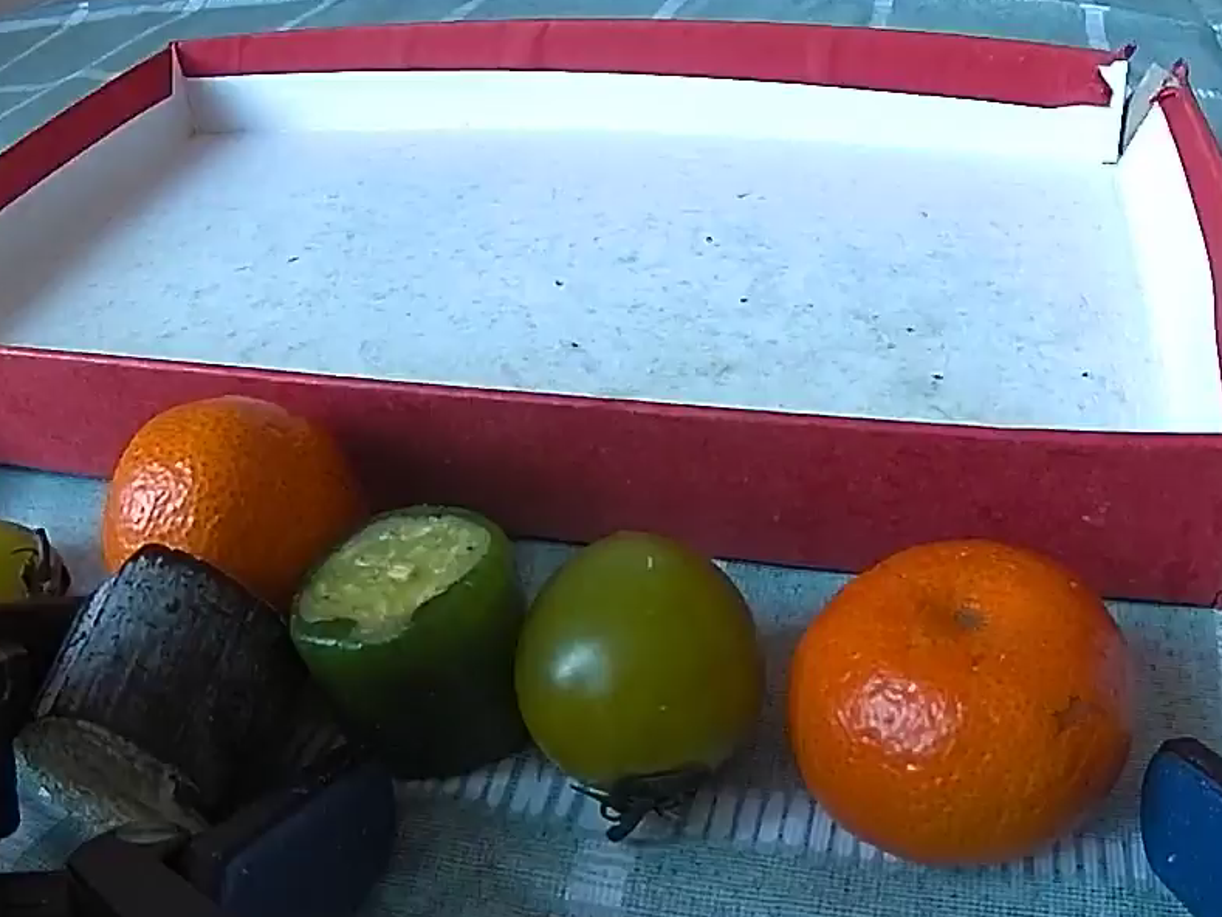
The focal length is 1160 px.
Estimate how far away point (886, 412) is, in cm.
22.7
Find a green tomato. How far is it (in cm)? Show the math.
Pixel: (640, 669)
Endpoints: (617, 535), (654, 779)
Span in the image = √((654 − 617)² + (779 − 535)²) = 247 px
Real span ≈ 3.2 cm
Distance from the camera = focal length × real span / span in the image = 1160 × 3.2 / 247 = 15.0 cm
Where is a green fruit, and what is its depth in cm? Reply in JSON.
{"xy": [408, 621], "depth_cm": 14.1}
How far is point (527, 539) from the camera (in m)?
0.192
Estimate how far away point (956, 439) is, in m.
0.165
